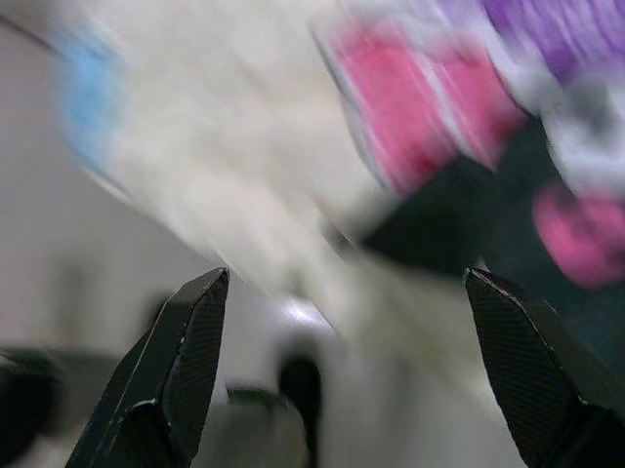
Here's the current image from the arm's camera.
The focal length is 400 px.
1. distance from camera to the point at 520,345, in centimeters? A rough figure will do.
around 8 centimeters
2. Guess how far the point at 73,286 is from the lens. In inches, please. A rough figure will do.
around 32 inches
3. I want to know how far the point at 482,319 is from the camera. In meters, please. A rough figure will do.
around 0.10 meters
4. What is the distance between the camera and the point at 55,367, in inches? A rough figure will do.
around 14 inches
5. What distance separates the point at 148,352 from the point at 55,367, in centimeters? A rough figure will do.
around 35 centimeters
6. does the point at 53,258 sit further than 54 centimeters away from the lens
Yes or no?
yes
